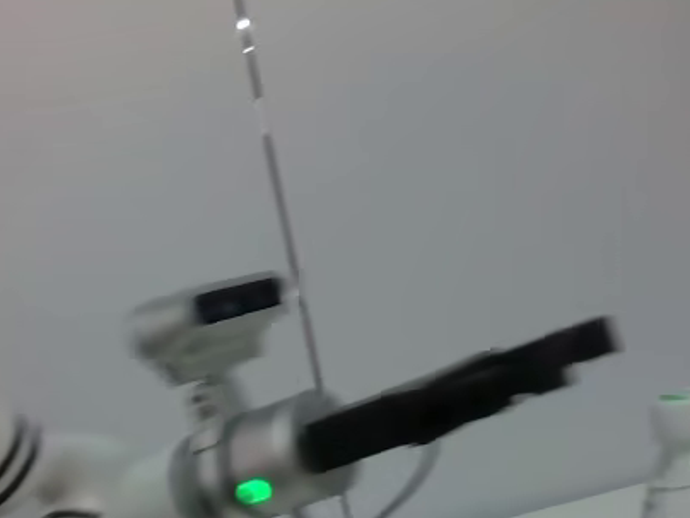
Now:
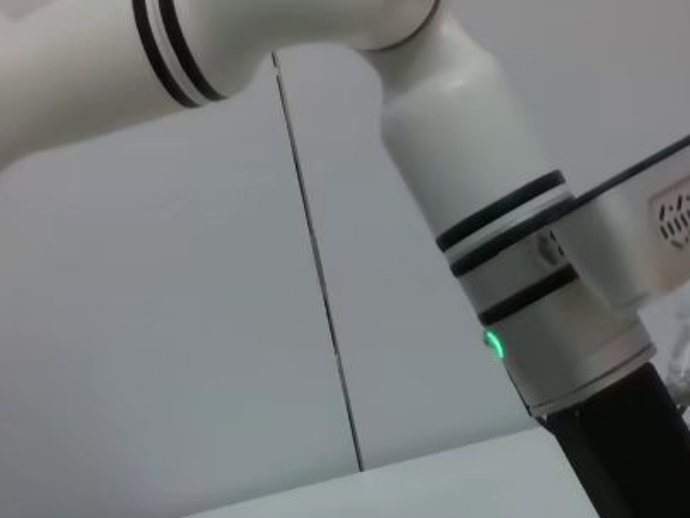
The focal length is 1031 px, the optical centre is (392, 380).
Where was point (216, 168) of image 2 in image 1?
[205, 260]
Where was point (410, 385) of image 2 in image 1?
[403, 472]
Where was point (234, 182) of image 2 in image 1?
[224, 273]
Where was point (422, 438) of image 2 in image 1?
out of view
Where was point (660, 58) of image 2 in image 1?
[648, 145]
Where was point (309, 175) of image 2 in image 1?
[299, 265]
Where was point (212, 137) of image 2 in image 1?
[202, 230]
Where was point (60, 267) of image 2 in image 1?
[50, 361]
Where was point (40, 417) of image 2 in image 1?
[28, 512]
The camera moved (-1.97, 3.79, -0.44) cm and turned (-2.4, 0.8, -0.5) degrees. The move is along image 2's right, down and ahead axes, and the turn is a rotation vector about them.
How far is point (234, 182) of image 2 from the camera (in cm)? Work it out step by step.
Match in image 1: (224, 273)
Lens distortion: small
Corrected for the turn = (224, 273) rotated by (2.4, -0.8, 0.5) degrees = (209, 227)
Shift in y = 227 - 182 = 45 px
Pixels from centre = 227 - 380 = -153 px
Depth = (focal length * move down - pixels from centre * move ahead) / shift = (1031 * 3.79 - (-153) * (-0.44)) / 45 = (3907.49 - 67.32) / 45 = 3840.17 / 45 = 85.3 cm
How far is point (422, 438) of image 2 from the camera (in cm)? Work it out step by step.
Match in image 1: out of view, so can't triangulate
Depth by eye ≈ 93.3 cm
